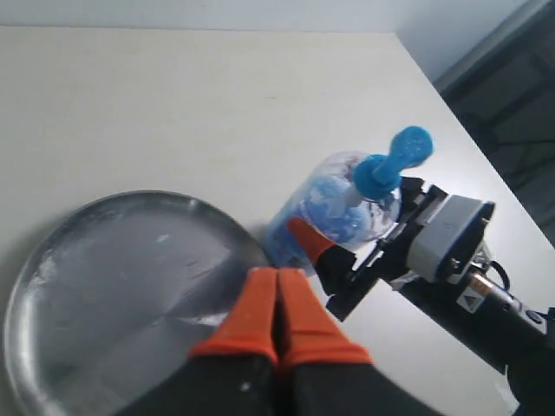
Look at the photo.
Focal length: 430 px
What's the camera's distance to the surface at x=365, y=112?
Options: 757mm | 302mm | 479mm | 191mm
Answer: 757mm
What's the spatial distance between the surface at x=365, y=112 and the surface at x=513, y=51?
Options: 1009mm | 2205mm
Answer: 1009mm
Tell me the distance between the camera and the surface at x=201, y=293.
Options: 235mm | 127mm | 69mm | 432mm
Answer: 432mm
